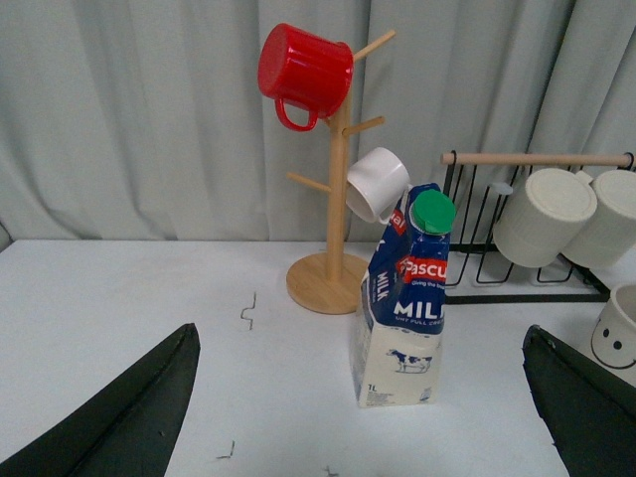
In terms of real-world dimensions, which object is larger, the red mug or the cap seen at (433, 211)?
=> The red mug.
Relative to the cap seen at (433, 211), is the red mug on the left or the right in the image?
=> Left.
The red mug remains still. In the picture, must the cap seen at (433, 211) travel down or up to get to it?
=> Up.
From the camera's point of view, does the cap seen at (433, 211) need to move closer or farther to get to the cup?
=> Farther.
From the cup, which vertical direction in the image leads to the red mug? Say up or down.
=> Up.
